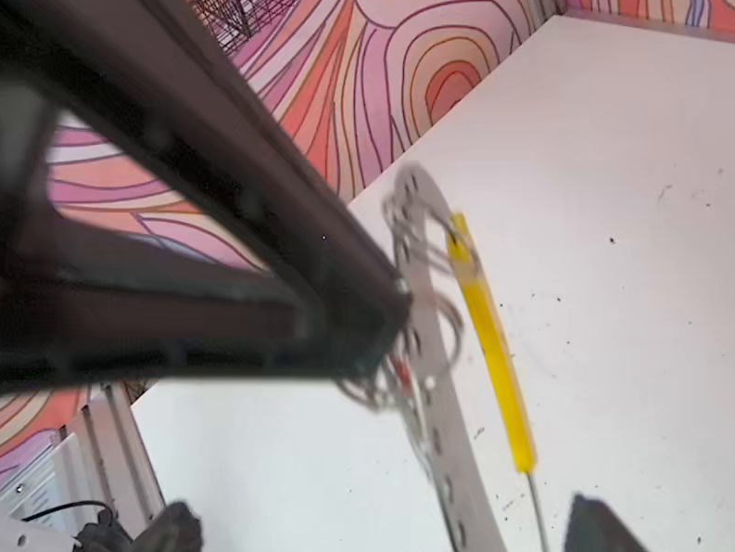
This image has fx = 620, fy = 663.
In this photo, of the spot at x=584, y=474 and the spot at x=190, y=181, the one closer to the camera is the spot at x=190, y=181.
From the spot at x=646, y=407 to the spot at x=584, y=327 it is 3.1 inches.
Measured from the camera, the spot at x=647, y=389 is 18.2 inches away.
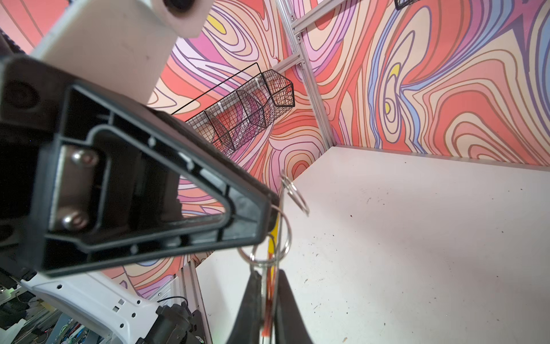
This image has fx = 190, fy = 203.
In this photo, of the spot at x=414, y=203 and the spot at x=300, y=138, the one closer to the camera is the spot at x=414, y=203.
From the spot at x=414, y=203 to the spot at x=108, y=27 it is 22.8 inches.
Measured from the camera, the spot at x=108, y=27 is 2.9 inches away.
